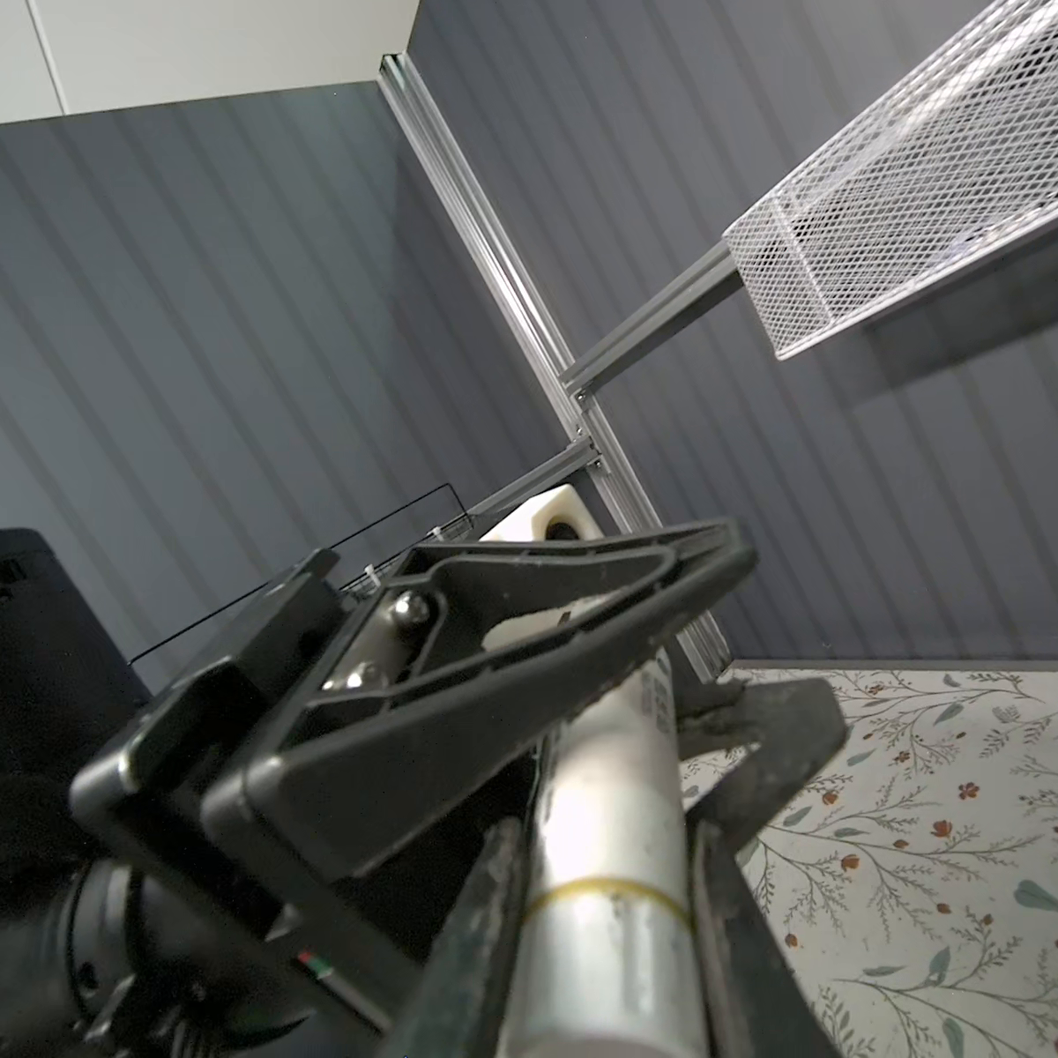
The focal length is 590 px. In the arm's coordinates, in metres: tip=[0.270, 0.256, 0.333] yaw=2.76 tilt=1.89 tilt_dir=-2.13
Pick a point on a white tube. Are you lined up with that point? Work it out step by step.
White tube: at (609, 972)
Spot straight below the gripper: (605, 854)
Error right in the picture ≈ 0.004 m
Error up in the picture ≈ -0.028 m
Picture right, in the arm's axes = (cos(yaw), sin(yaw)) = (cos(2.76), sin(2.76)) = (-0.928, 0.372)
Picture up, in the arm's axes = (-sin(yaw), cos(yaw)) = (-0.372, -0.928)
Move = error right × picture right + error up × picture up = 0.004 × (-0.928, 0.372) + (-0.028) × (-0.372, -0.928) = (0.007, 0.027) m
New position = tip + move = (0.270, 0.256) + (0.007, 0.027) = (0.277, 0.283) m
Distance to move = √(0.007² + 0.027²) = 0.028 m
Lined up (within 0.02 m)? 0.028 ≥ 0.02, so no
